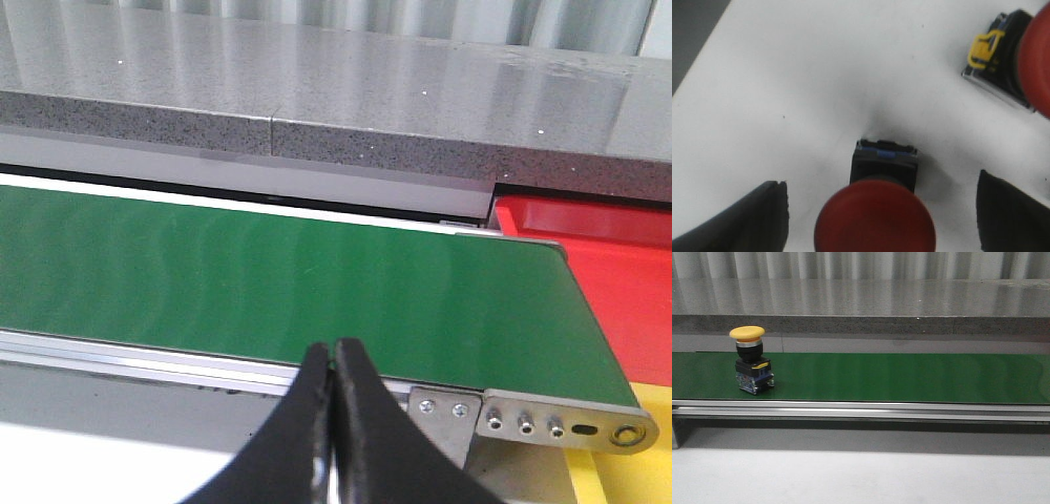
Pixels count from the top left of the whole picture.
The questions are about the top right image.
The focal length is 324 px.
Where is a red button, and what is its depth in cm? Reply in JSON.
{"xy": [875, 235], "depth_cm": 10.1}
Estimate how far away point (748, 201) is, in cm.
9.4
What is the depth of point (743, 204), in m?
0.092
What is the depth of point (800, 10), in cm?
16.1
